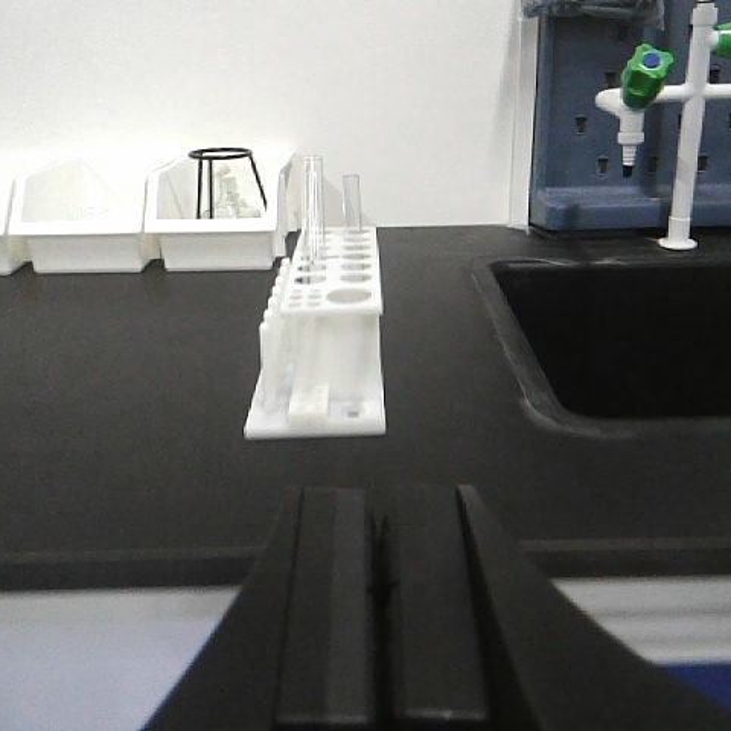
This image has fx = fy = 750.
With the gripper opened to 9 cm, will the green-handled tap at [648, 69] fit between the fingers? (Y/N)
Y

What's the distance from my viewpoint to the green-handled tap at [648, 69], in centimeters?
The green-handled tap at [648, 69] sits about 70.6 cm away.

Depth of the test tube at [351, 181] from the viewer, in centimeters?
Around 107.5 cm.

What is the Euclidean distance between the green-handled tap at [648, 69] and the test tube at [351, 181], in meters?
It's about 0.469 m.

